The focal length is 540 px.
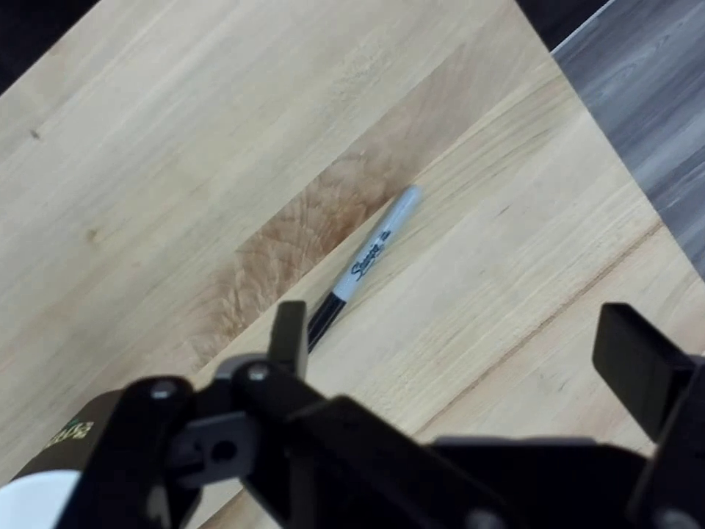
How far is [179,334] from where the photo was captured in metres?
0.35

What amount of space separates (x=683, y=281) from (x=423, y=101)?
23.5 cm

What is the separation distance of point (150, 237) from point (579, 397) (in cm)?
32.5

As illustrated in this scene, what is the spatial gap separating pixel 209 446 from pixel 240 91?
0.25 meters

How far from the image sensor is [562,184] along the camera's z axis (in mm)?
363

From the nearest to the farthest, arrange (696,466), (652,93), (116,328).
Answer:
1. (696,466)
2. (116,328)
3. (652,93)

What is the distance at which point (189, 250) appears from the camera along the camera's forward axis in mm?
339

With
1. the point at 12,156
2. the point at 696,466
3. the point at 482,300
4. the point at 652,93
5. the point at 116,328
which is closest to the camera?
the point at 696,466

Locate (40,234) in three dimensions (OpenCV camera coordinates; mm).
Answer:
(-188, -18, 325)

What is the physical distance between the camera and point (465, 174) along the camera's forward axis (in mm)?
352

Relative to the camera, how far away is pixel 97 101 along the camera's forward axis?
31.1 cm

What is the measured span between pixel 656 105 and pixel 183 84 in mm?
1372

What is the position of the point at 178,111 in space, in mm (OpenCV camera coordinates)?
(-103, -90, 319)

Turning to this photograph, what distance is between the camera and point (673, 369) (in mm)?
125

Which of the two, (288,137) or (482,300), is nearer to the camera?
(288,137)

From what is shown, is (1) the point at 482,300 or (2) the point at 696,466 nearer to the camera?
(2) the point at 696,466

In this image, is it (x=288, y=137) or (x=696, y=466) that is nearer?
(x=696, y=466)

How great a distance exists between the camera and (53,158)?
1.034 feet

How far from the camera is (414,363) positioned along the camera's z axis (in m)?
0.38

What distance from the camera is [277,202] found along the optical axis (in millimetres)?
340

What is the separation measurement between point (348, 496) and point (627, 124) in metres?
1.49

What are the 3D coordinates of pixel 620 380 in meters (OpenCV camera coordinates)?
(0.073, 0.031, 0.147)

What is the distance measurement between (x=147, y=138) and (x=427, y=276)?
0.645 feet
